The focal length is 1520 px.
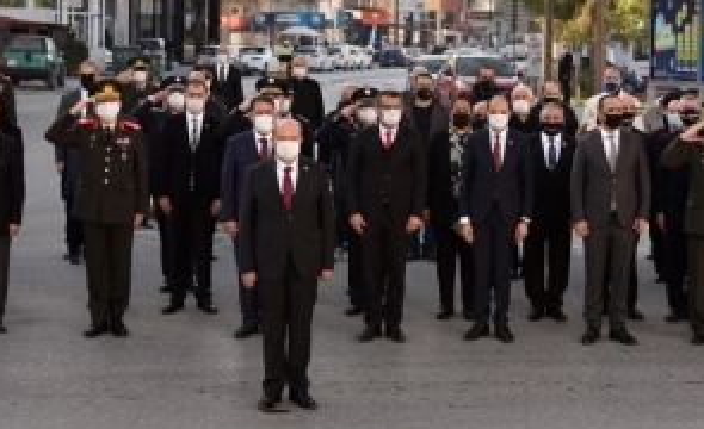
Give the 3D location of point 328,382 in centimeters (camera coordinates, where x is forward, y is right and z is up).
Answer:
(1048, -15, -114)

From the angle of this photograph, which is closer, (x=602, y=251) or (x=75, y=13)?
(x=602, y=251)

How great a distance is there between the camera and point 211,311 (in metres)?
13.0

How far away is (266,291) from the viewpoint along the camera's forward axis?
958cm

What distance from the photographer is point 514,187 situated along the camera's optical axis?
39.9 feet

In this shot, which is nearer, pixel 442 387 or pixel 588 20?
pixel 442 387

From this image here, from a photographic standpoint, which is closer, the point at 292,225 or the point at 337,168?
the point at 292,225

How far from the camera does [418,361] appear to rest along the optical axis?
11.2m

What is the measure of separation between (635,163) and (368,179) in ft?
6.95

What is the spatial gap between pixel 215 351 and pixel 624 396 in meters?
3.13

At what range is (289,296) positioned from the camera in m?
9.57

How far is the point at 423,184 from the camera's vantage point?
1214cm

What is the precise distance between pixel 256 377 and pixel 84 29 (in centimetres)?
6127

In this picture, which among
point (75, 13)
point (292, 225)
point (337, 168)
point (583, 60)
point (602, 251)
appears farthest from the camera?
point (75, 13)

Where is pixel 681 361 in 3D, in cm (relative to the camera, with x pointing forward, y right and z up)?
(1119, 243, -109)

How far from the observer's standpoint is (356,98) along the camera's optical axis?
45.9 ft

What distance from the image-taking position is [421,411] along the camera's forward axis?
31.9 feet

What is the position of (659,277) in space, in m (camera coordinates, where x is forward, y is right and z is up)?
(14.75, 3.01, -0.62)

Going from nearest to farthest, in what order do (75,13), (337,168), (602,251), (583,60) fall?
(602,251) < (337,168) < (583,60) < (75,13)

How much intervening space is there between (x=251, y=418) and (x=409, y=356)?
7.21 ft

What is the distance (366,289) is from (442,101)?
4.83 m

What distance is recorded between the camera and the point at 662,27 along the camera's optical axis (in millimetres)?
33955

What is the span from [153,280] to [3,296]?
2650 millimetres
